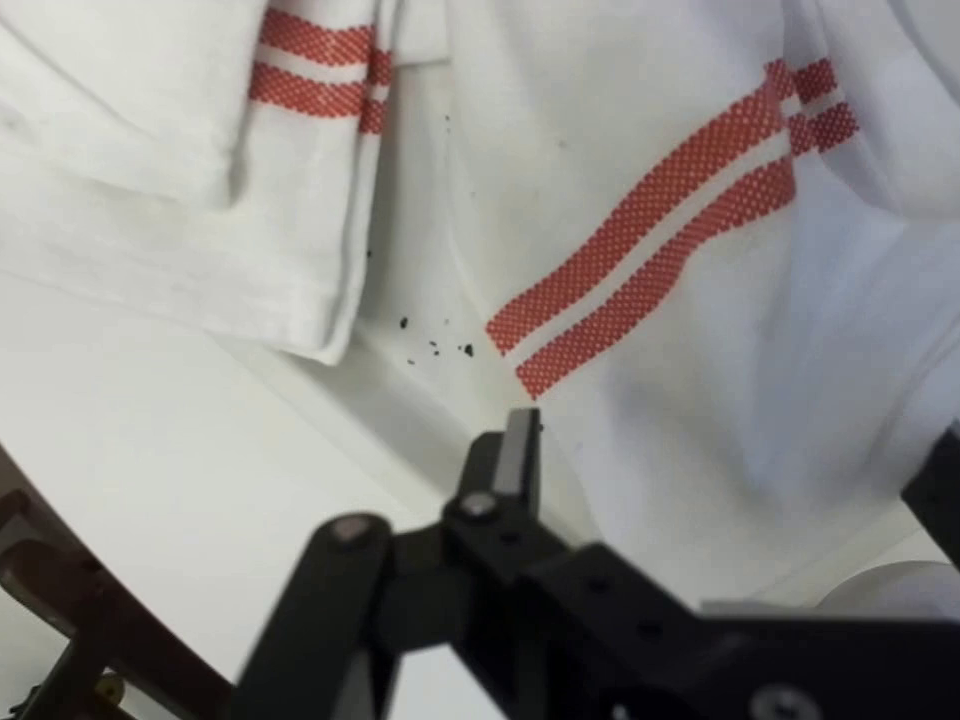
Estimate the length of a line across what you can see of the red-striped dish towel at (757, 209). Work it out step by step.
True size: about 14.8 cm
Edges: (503, 356), (950, 98)
Size in the image = sqrt((950 - 503)^2 + (356 - 98)^2) = 516 px
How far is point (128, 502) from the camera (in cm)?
28.4
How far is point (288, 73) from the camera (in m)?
0.194
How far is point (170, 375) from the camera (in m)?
0.260
